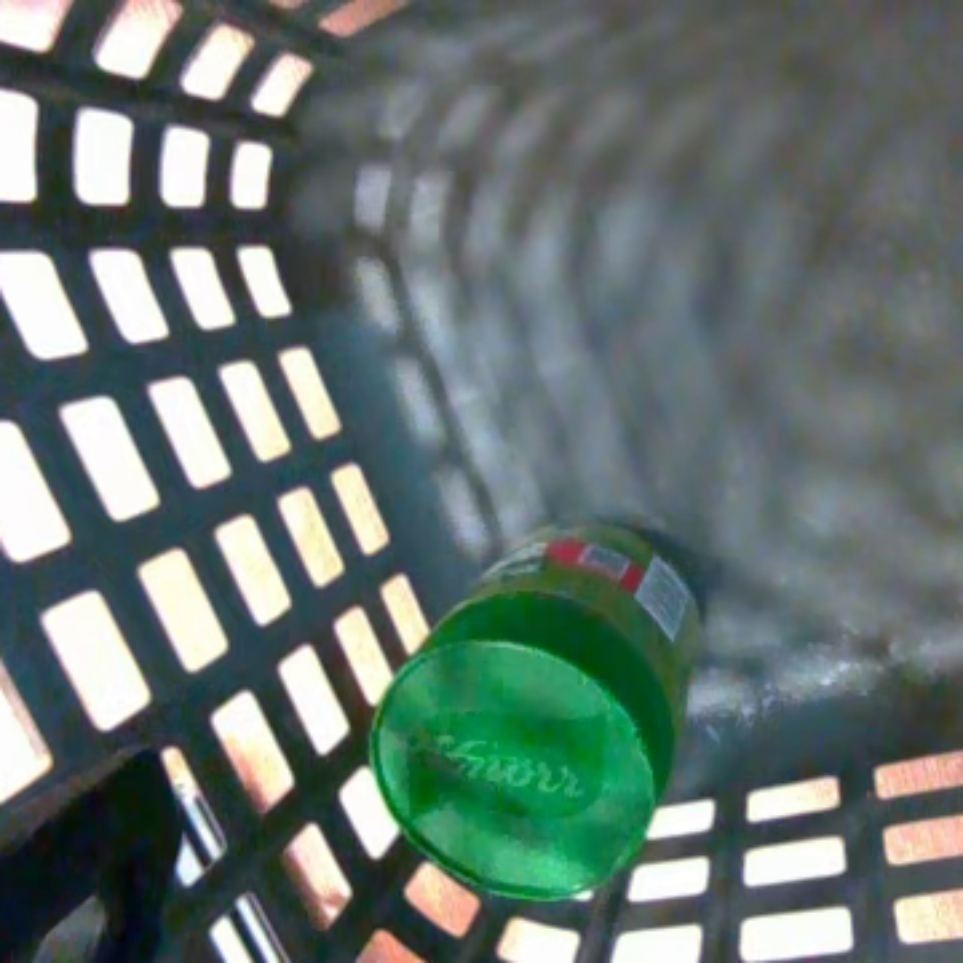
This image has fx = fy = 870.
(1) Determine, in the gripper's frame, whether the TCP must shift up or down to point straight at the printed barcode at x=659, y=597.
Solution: down
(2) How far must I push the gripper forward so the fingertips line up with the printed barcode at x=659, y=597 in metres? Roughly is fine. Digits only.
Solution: 0.12
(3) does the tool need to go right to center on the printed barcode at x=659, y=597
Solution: Yes.
